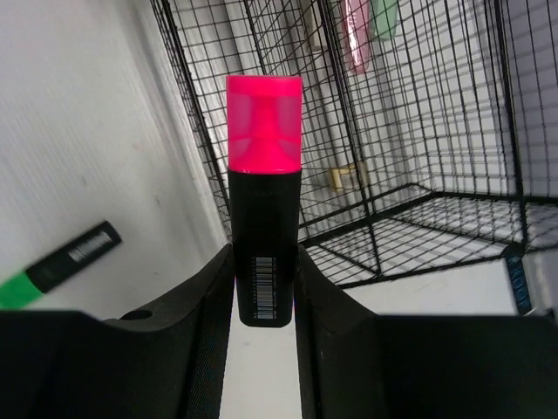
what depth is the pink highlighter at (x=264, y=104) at 11 centimetres
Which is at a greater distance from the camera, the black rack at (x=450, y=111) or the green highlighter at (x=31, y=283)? the black rack
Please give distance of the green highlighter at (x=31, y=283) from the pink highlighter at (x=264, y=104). 27 centimetres
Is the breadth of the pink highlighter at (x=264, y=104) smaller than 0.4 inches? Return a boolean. false
